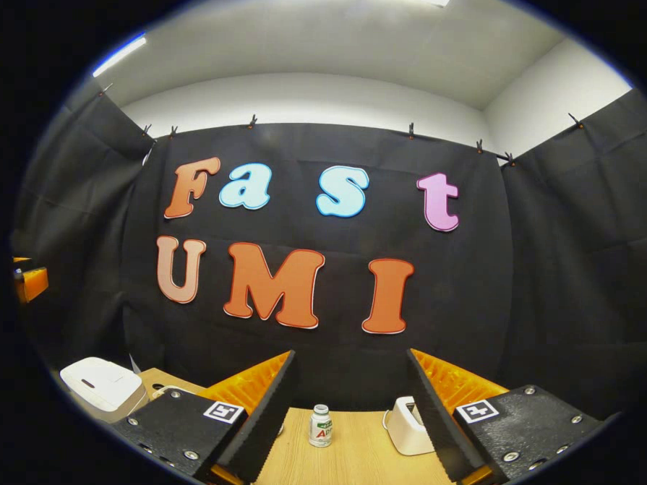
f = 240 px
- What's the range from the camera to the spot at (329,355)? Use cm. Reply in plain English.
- The estimated depth of the spot at (329,355) from the camera is 75.0 centimetres.
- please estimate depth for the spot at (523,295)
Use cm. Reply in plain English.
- Measured from the camera, the spot at (523,295) is 67.9 centimetres away.
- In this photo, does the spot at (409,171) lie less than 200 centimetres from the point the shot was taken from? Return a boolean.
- true
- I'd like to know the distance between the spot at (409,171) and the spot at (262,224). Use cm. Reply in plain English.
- The real-world distance between the spot at (409,171) and the spot at (262,224) is approximately 68.0 centimetres.
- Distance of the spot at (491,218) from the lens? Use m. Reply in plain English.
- From the viewpoint of this photo, the spot at (491,218) is 0.864 metres away.
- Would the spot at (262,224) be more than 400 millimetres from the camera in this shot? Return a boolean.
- true
